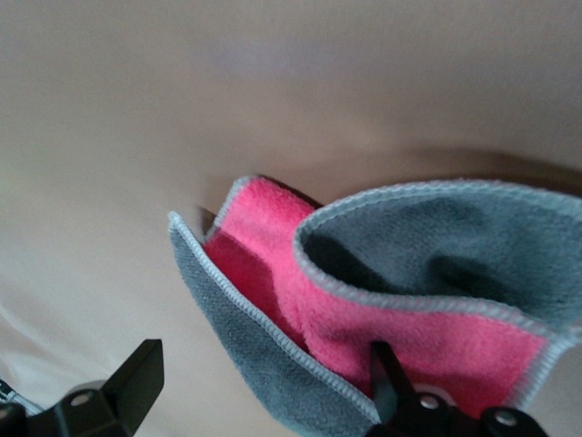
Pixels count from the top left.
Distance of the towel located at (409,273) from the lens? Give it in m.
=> Estimated at 0.146 meters.
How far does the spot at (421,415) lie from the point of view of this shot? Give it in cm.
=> Roughly 9.8 centimeters from the viewpoint.
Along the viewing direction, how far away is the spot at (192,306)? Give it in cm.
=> Depth: 25.9 centimeters.
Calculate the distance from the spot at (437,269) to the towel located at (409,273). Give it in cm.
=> Looks like 1.1 centimeters.
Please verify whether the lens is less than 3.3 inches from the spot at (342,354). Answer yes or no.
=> No
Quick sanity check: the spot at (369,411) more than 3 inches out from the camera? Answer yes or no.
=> Yes
